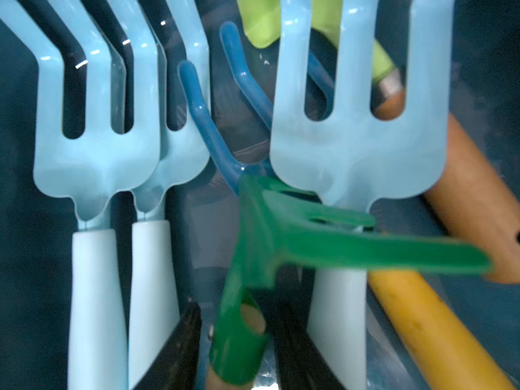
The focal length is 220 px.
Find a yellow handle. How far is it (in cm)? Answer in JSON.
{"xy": [430, 327], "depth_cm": 7.9}
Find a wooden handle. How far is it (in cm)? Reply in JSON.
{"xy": [478, 217], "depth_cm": 8.3}
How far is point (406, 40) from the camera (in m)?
0.107
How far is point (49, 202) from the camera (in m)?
0.115
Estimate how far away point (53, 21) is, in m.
0.108
